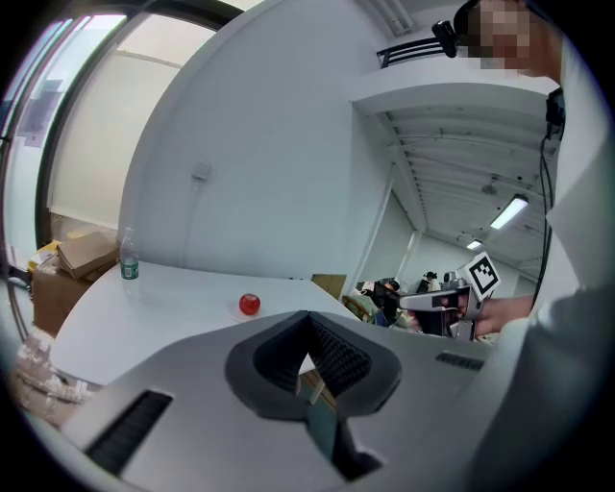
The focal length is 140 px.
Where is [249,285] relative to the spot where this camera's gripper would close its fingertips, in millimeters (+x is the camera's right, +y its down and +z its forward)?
(-310, 161, 582)

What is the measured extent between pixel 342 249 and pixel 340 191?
23.61 inches

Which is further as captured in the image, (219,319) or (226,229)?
(226,229)

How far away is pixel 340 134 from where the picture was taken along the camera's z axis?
101.9 centimetres

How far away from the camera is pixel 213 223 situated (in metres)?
0.68

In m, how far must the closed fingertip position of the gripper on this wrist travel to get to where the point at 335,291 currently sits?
1.66

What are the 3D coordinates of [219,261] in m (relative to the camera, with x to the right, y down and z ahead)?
(-0.514, 0.104, 0.757)

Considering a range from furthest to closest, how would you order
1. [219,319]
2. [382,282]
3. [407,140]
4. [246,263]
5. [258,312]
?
[382,282], [407,140], [246,263], [258,312], [219,319]

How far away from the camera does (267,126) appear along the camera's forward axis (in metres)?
0.68

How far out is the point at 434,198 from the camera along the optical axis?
7.919 ft

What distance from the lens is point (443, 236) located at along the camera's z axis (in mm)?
3889

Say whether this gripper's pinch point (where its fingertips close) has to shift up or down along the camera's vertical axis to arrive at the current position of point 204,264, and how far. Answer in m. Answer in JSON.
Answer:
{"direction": "down", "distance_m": 0.063}

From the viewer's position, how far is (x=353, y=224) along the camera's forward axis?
1.51 metres

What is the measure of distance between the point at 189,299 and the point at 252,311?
0.799 feet

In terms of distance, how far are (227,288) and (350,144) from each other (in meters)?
1.42

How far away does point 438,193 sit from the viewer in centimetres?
216.2

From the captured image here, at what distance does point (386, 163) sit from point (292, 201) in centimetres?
154.6

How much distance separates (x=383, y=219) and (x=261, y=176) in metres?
2.33

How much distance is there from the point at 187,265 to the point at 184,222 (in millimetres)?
234

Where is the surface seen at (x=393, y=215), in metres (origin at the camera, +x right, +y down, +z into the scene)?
(1.743, -0.580, 2.702)

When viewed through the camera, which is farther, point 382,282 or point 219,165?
point 382,282

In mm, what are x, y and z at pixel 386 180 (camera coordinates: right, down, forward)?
(1071, -876, 1753)

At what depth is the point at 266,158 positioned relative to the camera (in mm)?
747

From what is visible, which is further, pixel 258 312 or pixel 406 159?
pixel 406 159

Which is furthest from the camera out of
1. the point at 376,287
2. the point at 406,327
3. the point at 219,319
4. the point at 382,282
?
the point at 382,282

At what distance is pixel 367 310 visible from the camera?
4.468 ft

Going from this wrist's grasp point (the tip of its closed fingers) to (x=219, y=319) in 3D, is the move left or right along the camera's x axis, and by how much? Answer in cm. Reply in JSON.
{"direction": "left", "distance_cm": 30.8}
